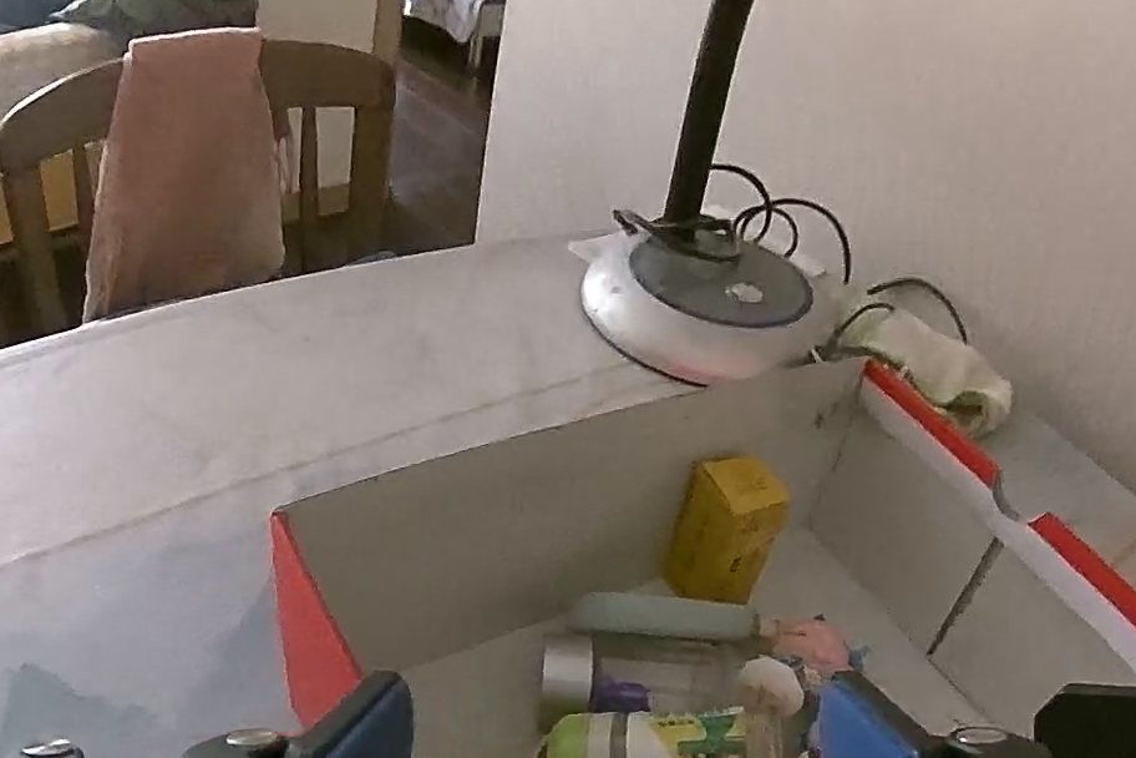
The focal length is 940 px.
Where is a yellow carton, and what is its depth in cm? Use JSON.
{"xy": [731, 527], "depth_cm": 37.1}
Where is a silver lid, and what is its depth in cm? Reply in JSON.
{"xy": [568, 672], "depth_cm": 33.3}
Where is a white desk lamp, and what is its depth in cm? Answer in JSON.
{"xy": [704, 282], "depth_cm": 59.0}
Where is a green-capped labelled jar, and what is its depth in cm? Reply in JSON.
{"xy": [660, 756], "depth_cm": 29.0}
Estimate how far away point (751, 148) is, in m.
0.812
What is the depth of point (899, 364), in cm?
58.1
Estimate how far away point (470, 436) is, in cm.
48.5
